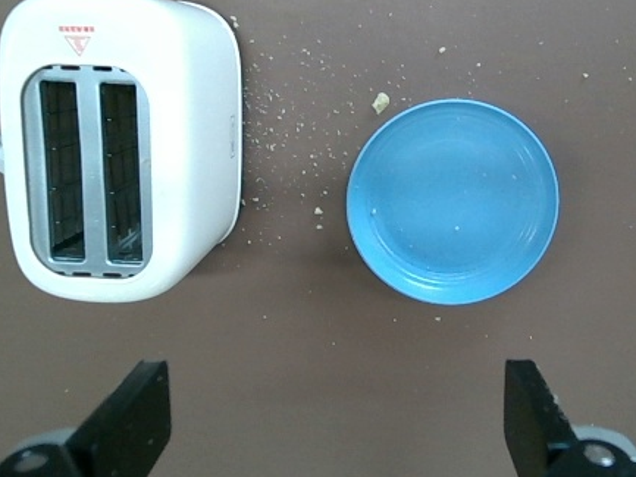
* **lateral and vertical TCP move to the white toaster at [122, 159] (millimeters; count right and down as positive):** [-175, -39]
* **the white toaster at [122, 159] forward separation from the jaw tips along the gripper's axis (millimeters):** 255
* **TCP lateral offset to the empty blue plate at [454, 200] (millimeters; use signs: + is right):** 87
* **TCP to the empty blue plate at [454, 200] along tool axis (millimeters):** 386
